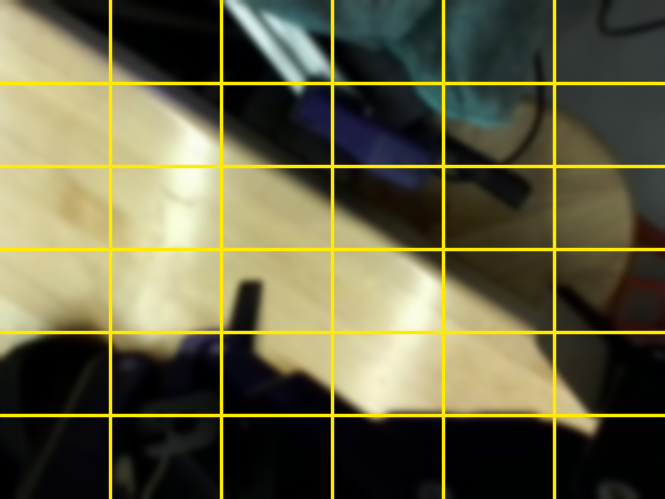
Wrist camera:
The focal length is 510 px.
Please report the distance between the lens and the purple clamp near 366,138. About 24.7 cm.
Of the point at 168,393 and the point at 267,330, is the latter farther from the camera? yes
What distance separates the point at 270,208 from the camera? Depth: 28.8 cm.
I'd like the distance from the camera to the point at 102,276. About 31.8 cm.
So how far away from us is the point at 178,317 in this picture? The point at 178,317 sits about 32.0 cm away.
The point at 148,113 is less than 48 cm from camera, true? yes
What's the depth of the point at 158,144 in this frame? It's roughly 28.4 cm from the lens.
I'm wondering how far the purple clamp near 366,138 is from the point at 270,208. About 7.3 cm apart.
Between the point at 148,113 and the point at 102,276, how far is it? approx 11.0 cm
